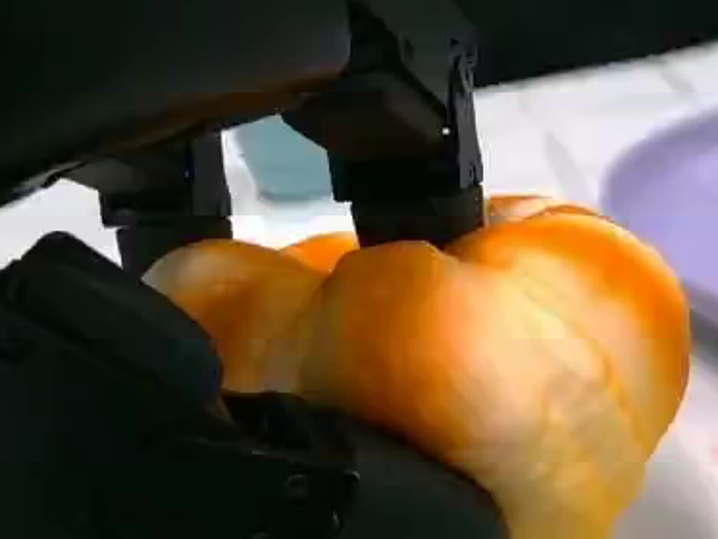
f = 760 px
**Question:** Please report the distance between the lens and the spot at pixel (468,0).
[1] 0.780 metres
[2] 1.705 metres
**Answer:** 1

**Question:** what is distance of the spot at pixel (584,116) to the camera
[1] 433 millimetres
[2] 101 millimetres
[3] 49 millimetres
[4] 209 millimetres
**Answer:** 1

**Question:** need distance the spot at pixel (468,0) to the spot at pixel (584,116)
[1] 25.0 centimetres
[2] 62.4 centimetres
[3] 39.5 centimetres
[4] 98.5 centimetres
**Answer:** 3

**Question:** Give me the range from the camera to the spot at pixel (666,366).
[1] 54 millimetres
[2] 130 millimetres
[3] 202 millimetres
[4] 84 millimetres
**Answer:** 2

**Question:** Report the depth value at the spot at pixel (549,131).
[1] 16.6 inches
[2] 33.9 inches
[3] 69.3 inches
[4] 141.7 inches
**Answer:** 1

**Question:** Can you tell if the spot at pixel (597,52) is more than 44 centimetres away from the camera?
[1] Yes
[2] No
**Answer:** 1

